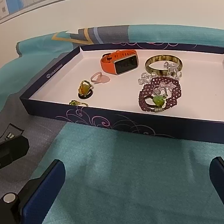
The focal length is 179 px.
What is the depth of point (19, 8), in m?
0.43
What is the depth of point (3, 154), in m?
0.10
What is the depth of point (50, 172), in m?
0.09
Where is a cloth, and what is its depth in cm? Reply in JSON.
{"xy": [150, 200], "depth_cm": 13.5}
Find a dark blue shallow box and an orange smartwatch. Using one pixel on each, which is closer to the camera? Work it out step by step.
Dark blue shallow box: at (135, 123), depth: about 18.2 cm
Orange smartwatch: at (119, 61), depth: about 27.5 cm
Compare the depths: 18.2 < 27.5
Closer: dark blue shallow box
